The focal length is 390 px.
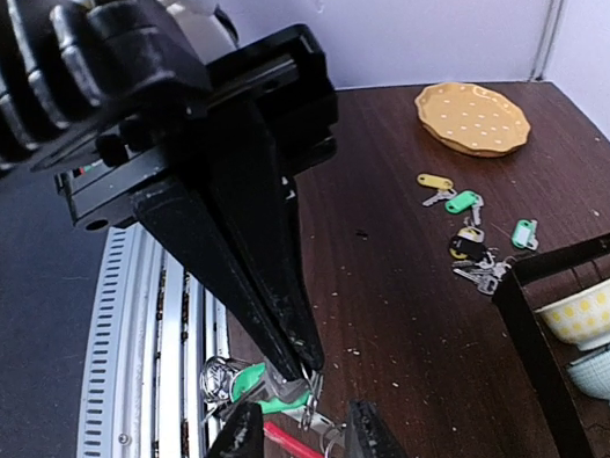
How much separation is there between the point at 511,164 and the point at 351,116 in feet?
0.873

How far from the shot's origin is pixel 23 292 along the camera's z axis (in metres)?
0.412

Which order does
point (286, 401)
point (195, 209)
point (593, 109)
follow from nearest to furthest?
point (195, 209) < point (286, 401) < point (593, 109)

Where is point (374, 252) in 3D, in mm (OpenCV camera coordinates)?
(80, 27, 448)

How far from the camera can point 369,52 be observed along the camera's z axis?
69.8 cm

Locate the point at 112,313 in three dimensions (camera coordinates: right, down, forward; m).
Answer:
(-0.214, 0.097, 0.399)

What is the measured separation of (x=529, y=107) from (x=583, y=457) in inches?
24.32

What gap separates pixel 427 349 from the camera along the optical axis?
37.0 cm

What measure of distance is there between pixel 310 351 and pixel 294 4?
0.648 metres

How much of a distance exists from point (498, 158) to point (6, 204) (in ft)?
2.584

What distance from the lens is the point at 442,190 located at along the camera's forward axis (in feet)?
1.650

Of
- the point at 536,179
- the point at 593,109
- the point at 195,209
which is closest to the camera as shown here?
the point at 195,209

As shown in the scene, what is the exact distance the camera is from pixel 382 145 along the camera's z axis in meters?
0.569

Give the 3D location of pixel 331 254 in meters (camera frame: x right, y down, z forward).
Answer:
(0.030, 0.029, 0.449)

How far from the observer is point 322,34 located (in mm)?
660

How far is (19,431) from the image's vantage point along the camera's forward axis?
302mm

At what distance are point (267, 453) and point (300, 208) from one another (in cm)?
29.3

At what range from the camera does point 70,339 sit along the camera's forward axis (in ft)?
1.233

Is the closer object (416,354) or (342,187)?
(416,354)

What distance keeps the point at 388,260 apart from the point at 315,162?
29.7 centimetres

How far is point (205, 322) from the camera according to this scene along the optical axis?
0.397 metres

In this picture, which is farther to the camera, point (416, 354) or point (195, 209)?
point (416, 354)

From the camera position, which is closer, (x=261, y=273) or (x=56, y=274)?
(x=261, y=273)
